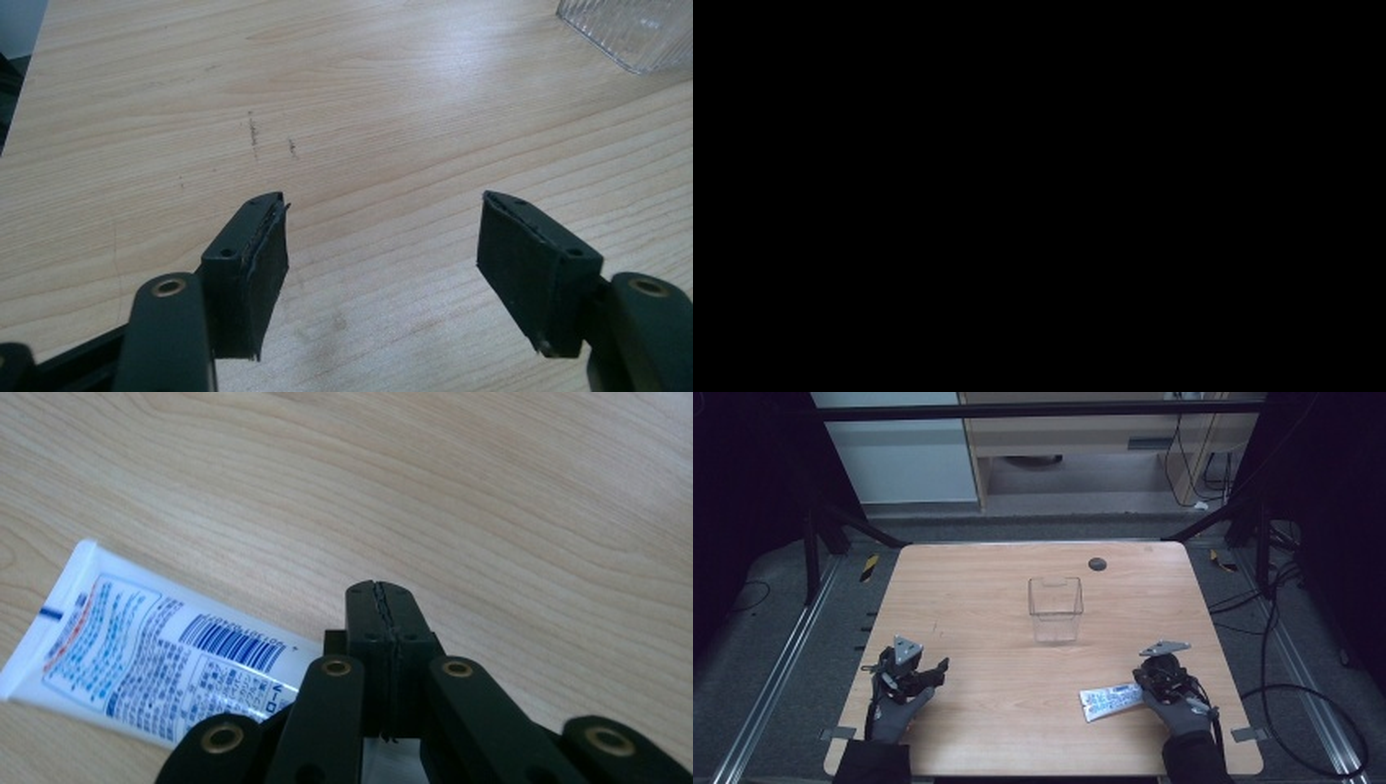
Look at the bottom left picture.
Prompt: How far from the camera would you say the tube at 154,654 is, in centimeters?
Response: About 12.5 centimeters from the camera.

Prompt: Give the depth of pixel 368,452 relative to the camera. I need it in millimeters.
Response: Approximately 167 millimeters.

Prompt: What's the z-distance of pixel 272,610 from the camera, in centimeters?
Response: I'd estimate 14.0 centimeters.

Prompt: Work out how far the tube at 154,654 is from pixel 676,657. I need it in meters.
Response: Approximately 0.195 meters.

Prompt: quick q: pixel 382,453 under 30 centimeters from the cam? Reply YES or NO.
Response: YES

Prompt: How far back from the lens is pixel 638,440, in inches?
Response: Maybe 6.8 inches.

